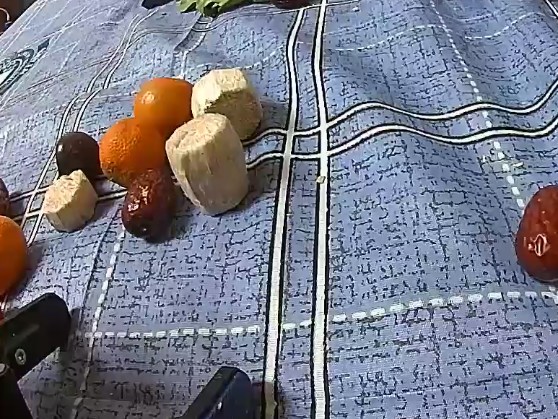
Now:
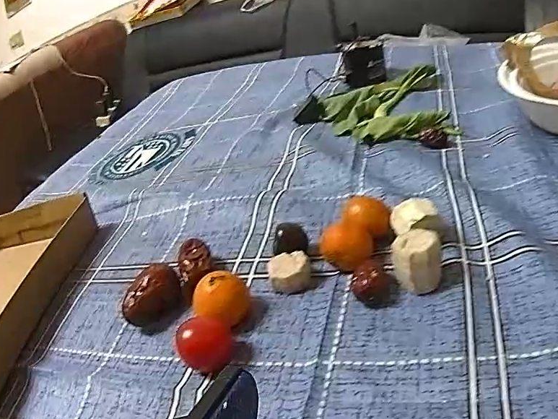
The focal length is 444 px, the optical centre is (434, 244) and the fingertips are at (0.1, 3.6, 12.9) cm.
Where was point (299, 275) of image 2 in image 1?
[73, 205]
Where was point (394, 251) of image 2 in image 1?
[169, 152]
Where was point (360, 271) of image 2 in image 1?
[131, 189]
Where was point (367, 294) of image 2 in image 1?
[139, 222]
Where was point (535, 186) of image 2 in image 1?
[413, 39]
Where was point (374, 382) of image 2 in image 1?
[137, 367]
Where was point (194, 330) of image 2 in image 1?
out of view
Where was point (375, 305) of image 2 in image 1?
[155, 237]
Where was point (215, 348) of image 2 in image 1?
out of view
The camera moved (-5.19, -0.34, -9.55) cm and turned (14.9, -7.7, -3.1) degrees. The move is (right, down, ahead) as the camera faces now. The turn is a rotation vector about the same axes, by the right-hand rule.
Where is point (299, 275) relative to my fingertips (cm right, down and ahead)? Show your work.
Same point in image 1: (73, 205)
Lens distortion: too large to triangulate
Depth ≈ 25.5 cm
Right of the camera ≈ -8.0 cm
Down from the camera ≈ 1.9 cm
Offset = (right, down, depth) − fingertips = (-8.0, 1.9, 25.5) − (0.1, 3.6, 12.9) = (-8.1, -1.7, 12.6) cm
Between the fingers? no
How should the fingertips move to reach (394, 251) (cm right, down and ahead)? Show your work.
Same point in image 1: (169, 152)
Lens distortion: too large to triangulate
Depth ≈ 24.5 cm
Right of the camera = (x − centre x) × depth / focal length = (394 − 434) × 24.5 / 444 = -2.2 cm
Down from the camera = (y − centre y) × depth / focal length = (251 − 244) × 24.5 / 444 = 0.4 cm
Offset = (right, down, depth) − fingertips = (-2.2, 0.4, 24.5) − (0.1, 3.6, 12.9) = (-2.3, -3.2, 11.6) cm
Between the fingers? no
